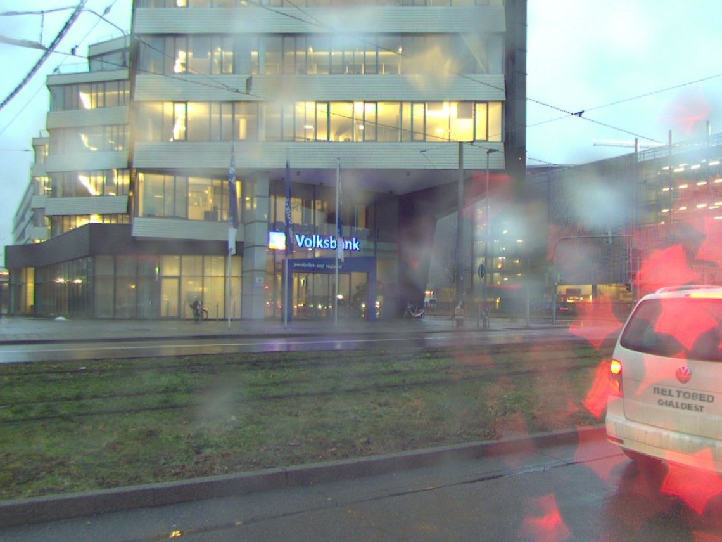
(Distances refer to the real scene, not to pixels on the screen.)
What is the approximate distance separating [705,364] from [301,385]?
583 cm

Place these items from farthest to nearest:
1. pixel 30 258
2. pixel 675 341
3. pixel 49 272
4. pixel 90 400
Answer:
1. pixel 30 258
2. pixel 49 272
3. pixel 90 400
4. pixel 675 341

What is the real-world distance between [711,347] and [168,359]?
11.0 metres

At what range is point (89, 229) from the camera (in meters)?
37.8

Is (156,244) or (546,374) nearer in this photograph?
(546,374)

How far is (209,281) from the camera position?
38.1 m

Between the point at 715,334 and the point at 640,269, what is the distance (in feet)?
148

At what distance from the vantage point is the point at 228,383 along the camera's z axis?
9660 millimetres

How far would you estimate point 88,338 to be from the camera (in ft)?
59.3

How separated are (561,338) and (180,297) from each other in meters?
24.6

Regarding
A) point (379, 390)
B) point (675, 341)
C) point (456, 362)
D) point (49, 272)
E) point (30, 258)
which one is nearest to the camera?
point (675, 341)

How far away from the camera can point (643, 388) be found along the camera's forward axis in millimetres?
4926

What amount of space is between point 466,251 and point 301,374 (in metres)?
36.7

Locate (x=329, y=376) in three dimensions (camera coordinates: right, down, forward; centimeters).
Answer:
(-54, 171, 1052)

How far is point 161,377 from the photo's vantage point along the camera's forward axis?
33.5ft

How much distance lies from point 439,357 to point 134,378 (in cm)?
650

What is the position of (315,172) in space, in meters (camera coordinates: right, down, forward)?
(-2.70, -5.64, 37.33)

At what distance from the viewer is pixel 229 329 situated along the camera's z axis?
2088cm

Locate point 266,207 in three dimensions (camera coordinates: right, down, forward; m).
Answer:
(-6.36, -4.07, 42.20)

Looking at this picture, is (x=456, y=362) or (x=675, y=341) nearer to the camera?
(x=675, y=341)

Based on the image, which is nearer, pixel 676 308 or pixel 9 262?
pixel 676 308

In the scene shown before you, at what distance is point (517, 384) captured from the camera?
9413 millimetres

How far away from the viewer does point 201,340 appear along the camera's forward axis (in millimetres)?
18384
